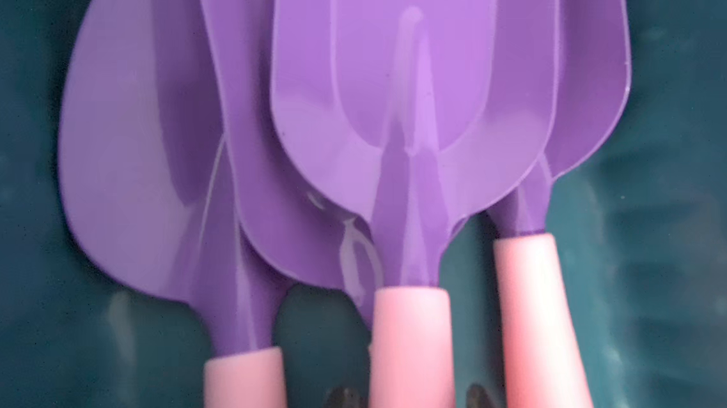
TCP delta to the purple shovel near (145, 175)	6.1 centimeters to the left; 3.7 centimeters up; 2.5 centimeters forward
